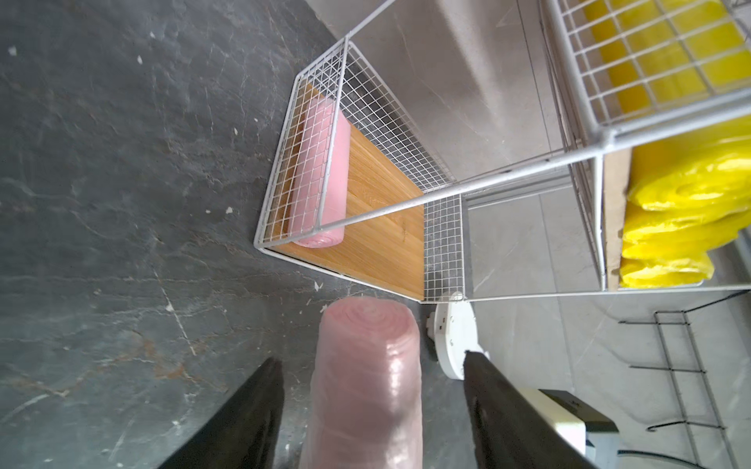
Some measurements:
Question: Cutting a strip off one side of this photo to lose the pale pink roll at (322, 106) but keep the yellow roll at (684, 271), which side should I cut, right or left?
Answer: left

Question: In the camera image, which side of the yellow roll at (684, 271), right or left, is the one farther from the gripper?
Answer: right

